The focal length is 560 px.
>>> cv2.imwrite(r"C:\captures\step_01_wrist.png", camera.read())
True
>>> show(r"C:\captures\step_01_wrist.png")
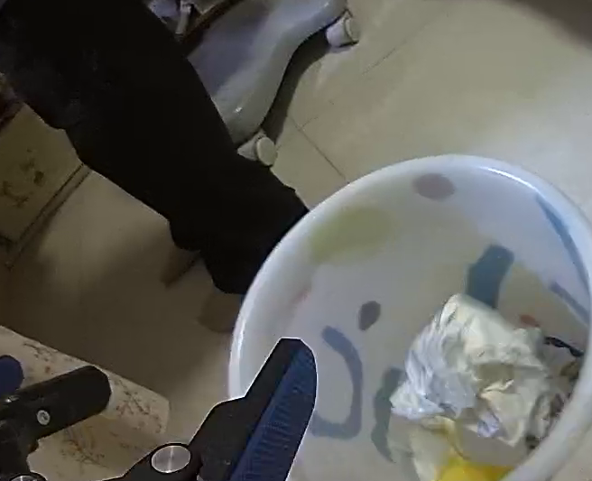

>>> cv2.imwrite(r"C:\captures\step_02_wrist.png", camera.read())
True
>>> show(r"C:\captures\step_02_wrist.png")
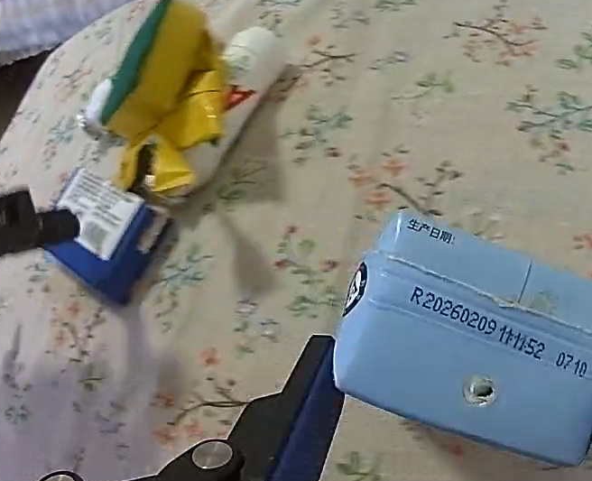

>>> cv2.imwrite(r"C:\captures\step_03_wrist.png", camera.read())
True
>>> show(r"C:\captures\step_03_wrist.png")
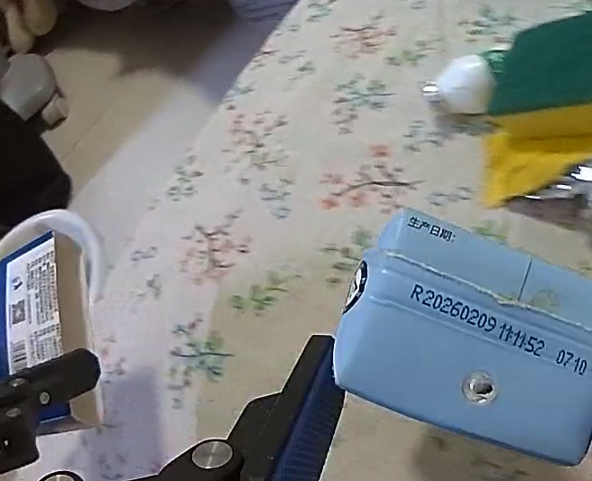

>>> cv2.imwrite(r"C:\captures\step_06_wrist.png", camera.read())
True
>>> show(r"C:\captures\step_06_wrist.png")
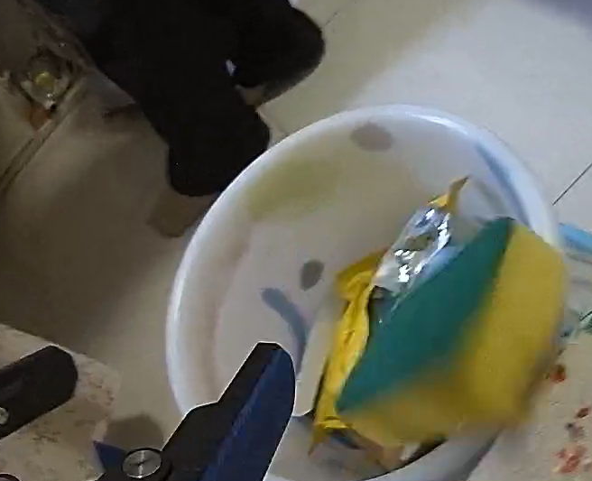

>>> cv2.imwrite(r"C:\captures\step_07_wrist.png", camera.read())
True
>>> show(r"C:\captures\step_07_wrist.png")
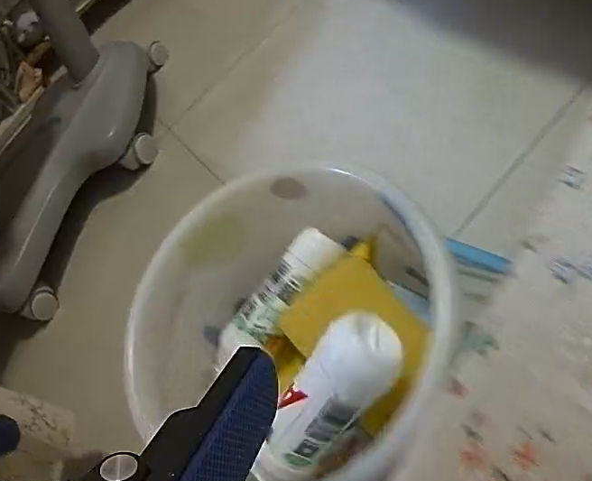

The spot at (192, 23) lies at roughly 45.7 inches from the camera.
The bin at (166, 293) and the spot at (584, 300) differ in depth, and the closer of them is the spot at (584, 300).
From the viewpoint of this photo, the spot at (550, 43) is 25.7 inches away.
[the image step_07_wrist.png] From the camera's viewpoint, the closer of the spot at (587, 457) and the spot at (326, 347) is the spot at (587, 457).
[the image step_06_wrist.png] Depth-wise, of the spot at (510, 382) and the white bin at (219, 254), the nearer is the spot at (510, 382).
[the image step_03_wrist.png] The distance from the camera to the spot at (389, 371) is 3.8 inches.
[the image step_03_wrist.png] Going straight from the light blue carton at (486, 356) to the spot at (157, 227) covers 13.1 inches.
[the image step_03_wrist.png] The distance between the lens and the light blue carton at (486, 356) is 3.7 inches.
